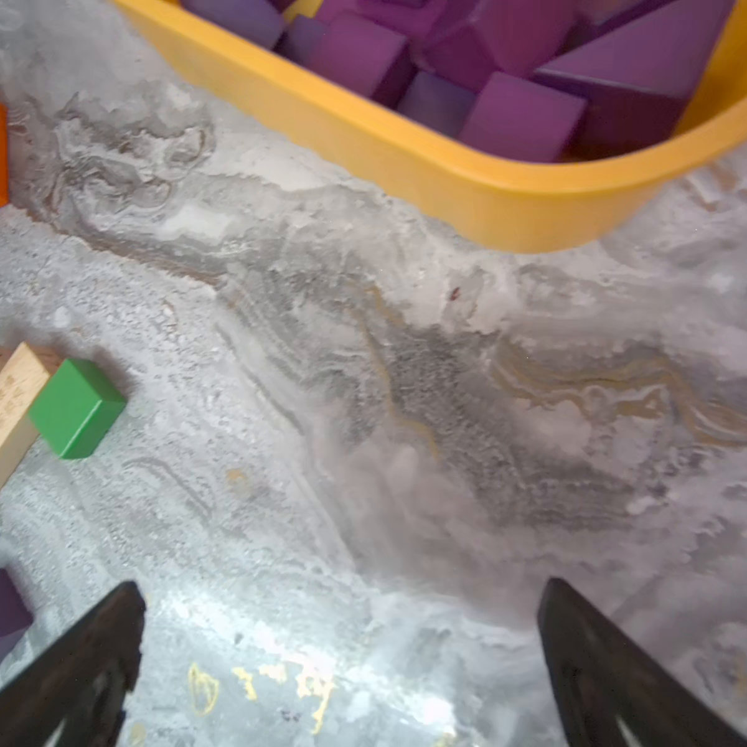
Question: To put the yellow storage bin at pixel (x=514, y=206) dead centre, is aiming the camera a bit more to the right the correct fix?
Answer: yes

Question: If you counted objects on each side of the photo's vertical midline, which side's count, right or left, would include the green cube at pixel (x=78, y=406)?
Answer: left

